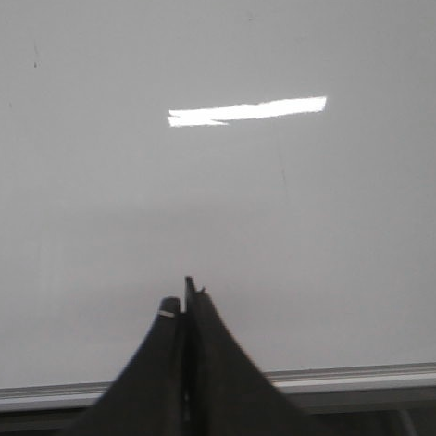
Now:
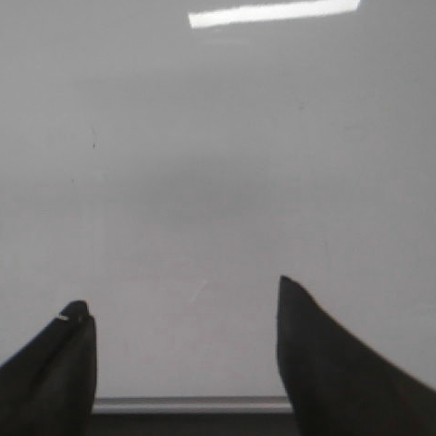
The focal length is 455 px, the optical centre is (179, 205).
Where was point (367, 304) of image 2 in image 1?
[334, 244]
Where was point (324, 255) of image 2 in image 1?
[283, 186]
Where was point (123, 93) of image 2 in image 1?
[68, 9]
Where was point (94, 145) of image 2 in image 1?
[36, 66]
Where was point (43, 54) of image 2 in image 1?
out of view
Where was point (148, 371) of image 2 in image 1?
[89, 344]
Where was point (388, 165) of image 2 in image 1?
[341, 80]
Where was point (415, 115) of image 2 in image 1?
[363, 26]
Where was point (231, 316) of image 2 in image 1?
[185, 265]
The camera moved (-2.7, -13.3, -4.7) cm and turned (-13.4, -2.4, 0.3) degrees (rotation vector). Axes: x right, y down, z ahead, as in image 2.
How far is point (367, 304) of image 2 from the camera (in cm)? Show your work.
Match in image 1: (334, 244)
Lens distortion: small
With the camera's turn undone = (334, 244) rotated by (13.4, 2.4, -0.3) degrees = (357, 136)
Parallax in y = 136 - 304 = -168 px
Pixels from centre = 136 - 205 = -69 px
Depth = (focal length * move down - pixels from centre * move ahead) / parallax = (455 * (-13.3) - (-69) * (-4.7)) / (-168) = (-6051.5 - 324.3) / (-168) = -6375.8 / (-168) = 38.0 cm
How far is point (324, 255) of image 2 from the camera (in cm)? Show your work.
Match in image 1: (283, 186)
Lens distortion: small
With the camera's turn undone = (283, 186) rotated by (13.4, 2.4, -0.3) degrees = (307, 75)
Parallax in y = 75 - 255 = -180 px
Pixels from centre = 75 - 205 = -130 px
Depth = (focal length * move down - pixels from centre * move ahead) / parallax = (455 * (-13.3) - (-130) * (-4.7)) / (-180) = (-6051.5 - 611) / (-180) = -6662.5 / (-180) = 37.0 cm
